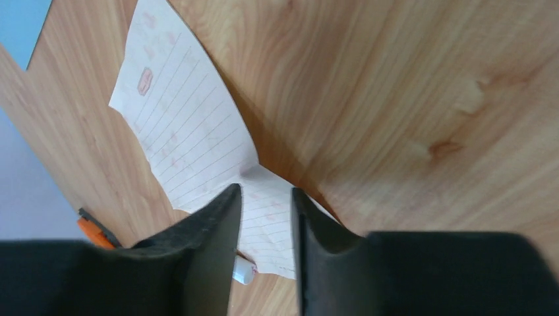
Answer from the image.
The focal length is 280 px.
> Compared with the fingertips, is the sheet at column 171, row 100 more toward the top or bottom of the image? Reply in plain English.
The sheet at column 171, row 100 is nearer the top of the image than the fingertips.
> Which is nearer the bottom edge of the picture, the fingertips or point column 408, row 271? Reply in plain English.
Point column 408, row 271 is nearer the bottom of the picture than the fingertips.
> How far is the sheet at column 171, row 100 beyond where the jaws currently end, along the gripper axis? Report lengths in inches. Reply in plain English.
Depth-wise, along the approach, the sheet at column 171, row 100 lies in front of the fingers by 2.3in.
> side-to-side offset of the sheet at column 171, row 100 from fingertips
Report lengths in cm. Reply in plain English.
In the left-right direction, the sheet at column 171, row 100 is displaced from the claw by 6.1cm left.
